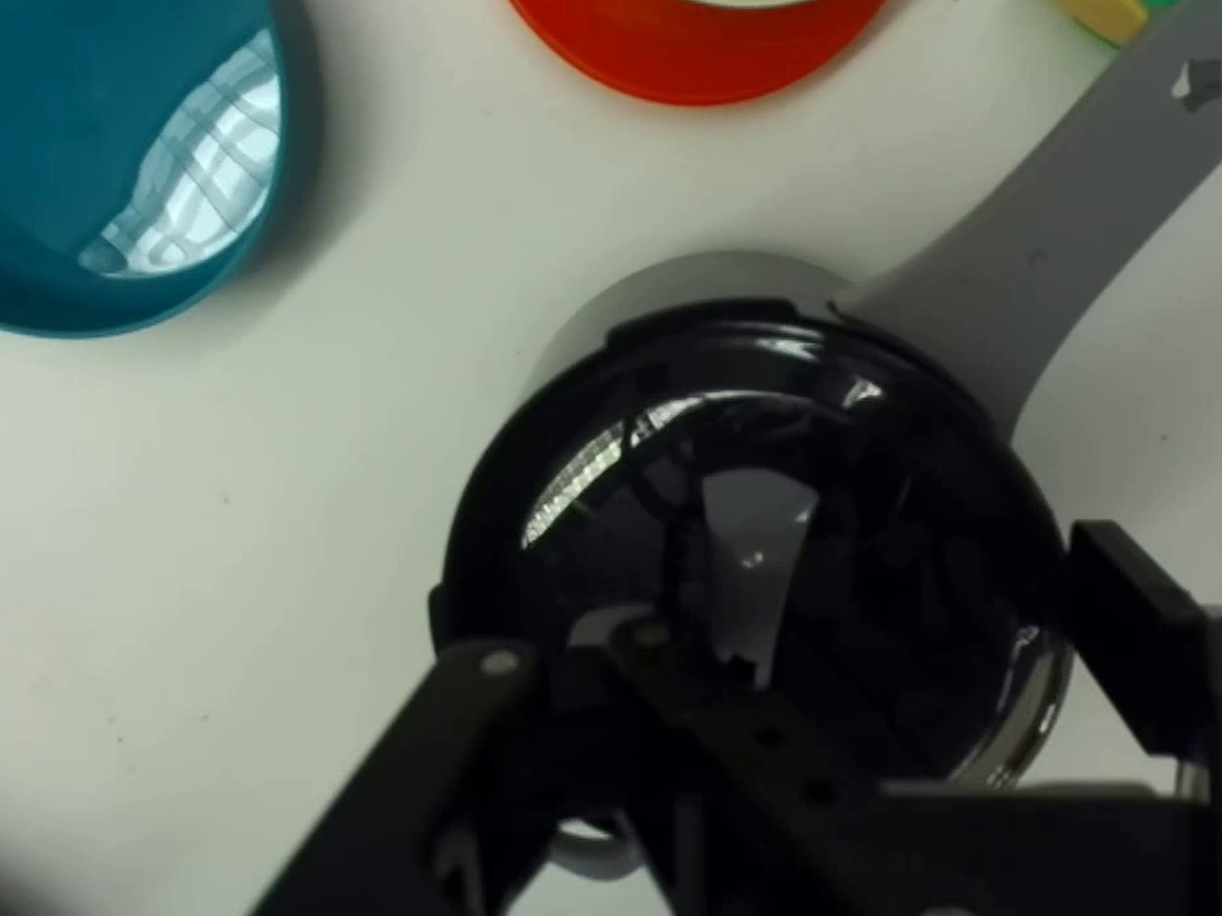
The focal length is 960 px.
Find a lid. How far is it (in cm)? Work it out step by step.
Location: (750, 480)
Opposite edges: (494, 441), (1050, 603)
Span in the image = √((1050 − 494)² + (603 − 441)²) = 579 px
Physical span ≈ 9.8 cm
Depth = focal length × physical span / span in the image = 960 × 9.8 / 579 = 16.2 cm
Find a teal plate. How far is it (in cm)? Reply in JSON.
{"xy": [77, 101], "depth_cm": 22.0}
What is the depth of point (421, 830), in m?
0.088
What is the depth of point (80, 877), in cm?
31.9
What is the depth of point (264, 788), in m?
0.304
